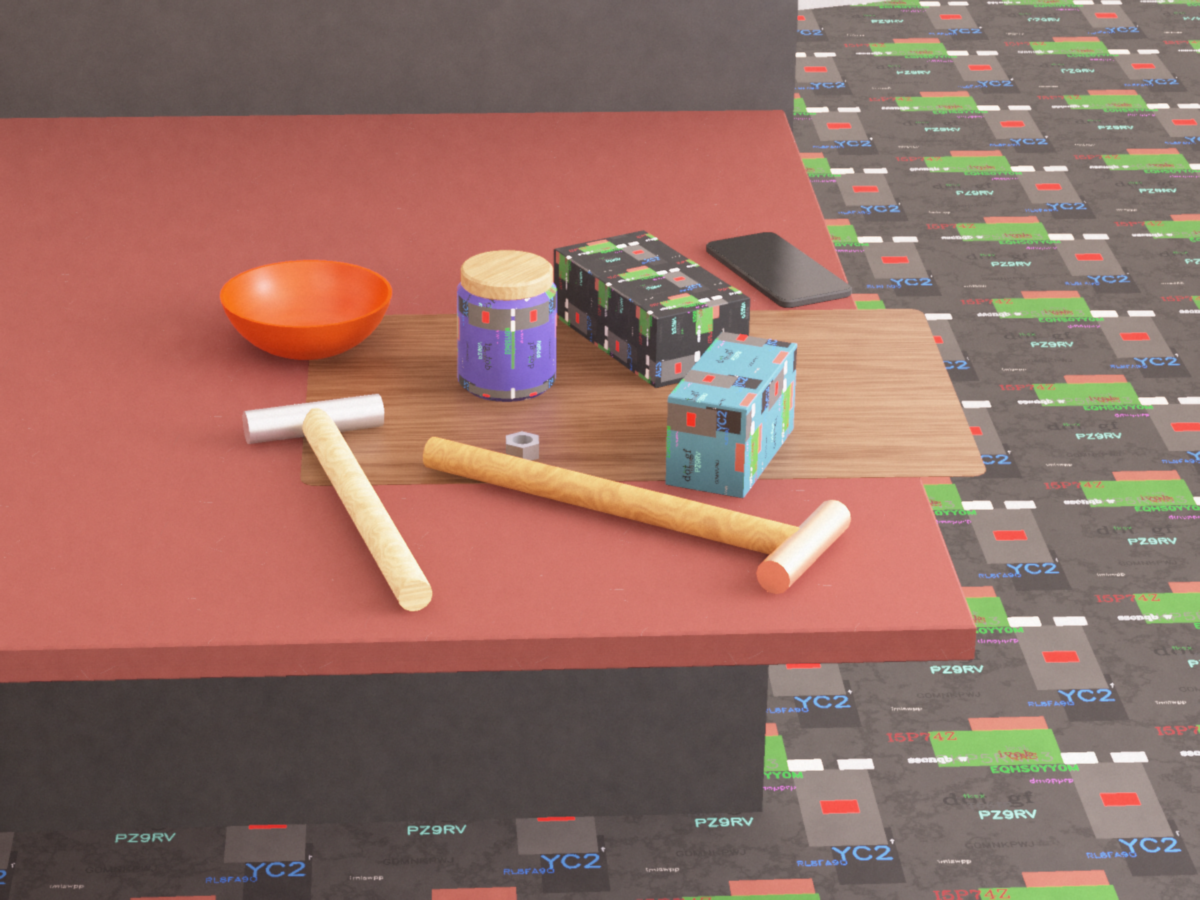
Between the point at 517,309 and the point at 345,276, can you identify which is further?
the point at 345,276

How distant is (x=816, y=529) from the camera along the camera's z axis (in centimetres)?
214.5

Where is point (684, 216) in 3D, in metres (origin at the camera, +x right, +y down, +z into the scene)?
(0.081, -0.224, 2.777)

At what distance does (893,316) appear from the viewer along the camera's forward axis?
2566 millimetres

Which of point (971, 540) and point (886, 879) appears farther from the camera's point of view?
point (971, 540)

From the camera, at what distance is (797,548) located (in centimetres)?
211.8

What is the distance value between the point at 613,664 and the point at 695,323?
17.42 inches

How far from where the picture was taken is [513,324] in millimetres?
2359

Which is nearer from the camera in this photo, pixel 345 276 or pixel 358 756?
pixel 345 276

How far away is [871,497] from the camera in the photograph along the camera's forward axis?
7.383 feet

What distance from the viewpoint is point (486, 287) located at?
2351 mm

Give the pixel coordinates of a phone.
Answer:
(778,269)

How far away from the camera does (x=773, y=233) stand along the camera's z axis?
2.719 meters

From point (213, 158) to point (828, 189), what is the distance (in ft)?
8.298

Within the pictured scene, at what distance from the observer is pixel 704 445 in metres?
2.235

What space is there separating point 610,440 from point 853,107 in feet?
11.366

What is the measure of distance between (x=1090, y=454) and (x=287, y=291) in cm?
205.4

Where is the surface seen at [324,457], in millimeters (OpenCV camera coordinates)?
(-214, 6, 2256)
